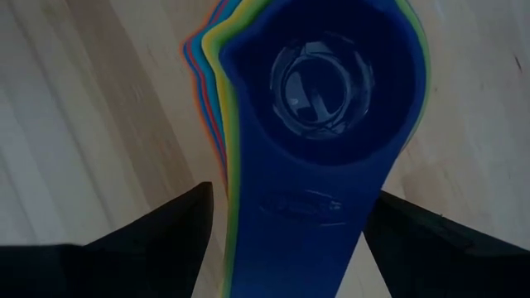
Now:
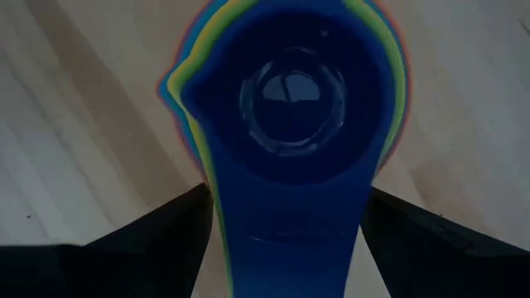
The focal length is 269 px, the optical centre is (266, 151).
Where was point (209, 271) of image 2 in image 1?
hidden
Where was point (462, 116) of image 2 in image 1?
[457, 134]
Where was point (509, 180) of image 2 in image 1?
[487, 199]
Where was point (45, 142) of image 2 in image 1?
[28, 82]
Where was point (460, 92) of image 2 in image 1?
[459, 111]
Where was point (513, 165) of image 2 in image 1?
[492, 186]
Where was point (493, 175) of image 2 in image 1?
[475, 193]
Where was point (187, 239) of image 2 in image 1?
on the gripper
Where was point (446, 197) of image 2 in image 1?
[431, 207]
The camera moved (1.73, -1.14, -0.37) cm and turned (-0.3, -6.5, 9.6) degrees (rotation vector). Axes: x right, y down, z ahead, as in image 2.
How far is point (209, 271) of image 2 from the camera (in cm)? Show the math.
Match in image 1: hidden, so can't triangulate
Depth by eye ~ 15.2 cm
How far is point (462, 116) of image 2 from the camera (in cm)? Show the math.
Match in image 1: (457, 134)
Lens distortion: small
Corrected for the turn = (457, 134) rotated by (0.3, 6.5, -9.6) degrees = (501, 94)
Shift in x = 501 - 462 = 39 px
Pixels from centre = 501 - 266 = 235 px
Depth = (focal length * move right - pixels from centre * move ahead) / shift = (269 * 1.73 - 235 * (-0.37)) / 39 = (465.37 - (-86.95)) / 39 = 552.32 / 39 = 14.2 cm
